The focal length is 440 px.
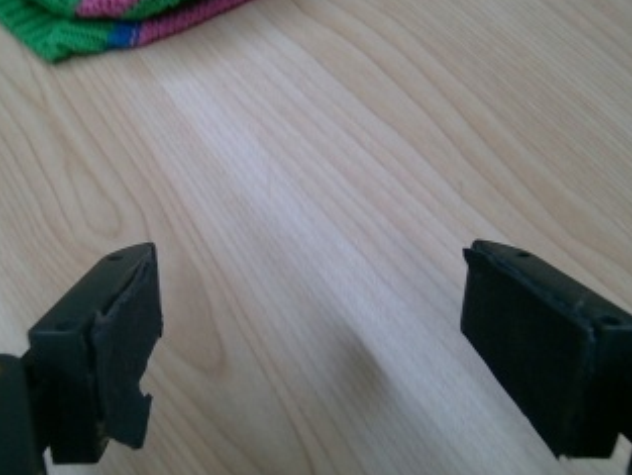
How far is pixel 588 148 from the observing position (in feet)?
0.59

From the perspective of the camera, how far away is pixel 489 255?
9.0 centimetres

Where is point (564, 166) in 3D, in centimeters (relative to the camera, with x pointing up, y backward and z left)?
(2.7, -17.4, -9.3)

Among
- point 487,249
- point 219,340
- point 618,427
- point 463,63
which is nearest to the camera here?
point 618,427

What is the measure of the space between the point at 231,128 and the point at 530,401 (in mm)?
118

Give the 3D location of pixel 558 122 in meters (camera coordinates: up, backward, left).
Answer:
(0.046, -0.182, -0.095)

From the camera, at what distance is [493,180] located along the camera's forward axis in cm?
16.5

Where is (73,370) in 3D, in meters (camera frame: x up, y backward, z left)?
(-0.019, -0.059, 0.034)

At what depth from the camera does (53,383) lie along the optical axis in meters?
0.06

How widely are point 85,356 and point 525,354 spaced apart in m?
0.07

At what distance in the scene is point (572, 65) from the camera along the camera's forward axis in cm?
19.7

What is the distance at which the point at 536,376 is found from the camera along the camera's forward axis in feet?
0.26

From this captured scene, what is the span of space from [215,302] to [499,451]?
91 mm

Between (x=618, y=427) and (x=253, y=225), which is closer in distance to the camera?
(x=618, y=427)

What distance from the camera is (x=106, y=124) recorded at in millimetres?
143

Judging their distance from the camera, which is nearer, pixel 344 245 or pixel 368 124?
pixel 344 245

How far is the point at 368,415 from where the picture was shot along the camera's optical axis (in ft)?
0.41

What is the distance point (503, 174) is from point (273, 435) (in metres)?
0.12

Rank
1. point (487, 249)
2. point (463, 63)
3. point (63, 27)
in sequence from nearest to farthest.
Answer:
point (487, 249) → point (63, 27) → point (463, 63)

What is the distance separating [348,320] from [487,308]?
0.165ft

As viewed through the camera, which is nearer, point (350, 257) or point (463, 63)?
point (350, 257)

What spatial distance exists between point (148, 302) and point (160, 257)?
48 millimetres

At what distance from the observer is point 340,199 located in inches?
5.85
